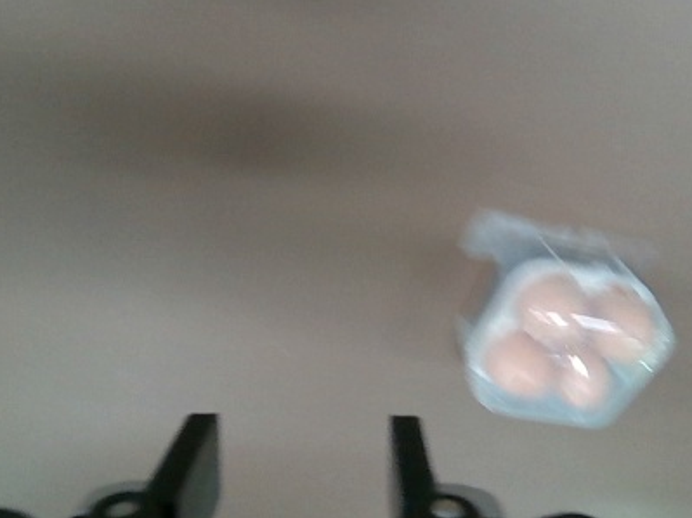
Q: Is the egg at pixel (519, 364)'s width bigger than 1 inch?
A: yep
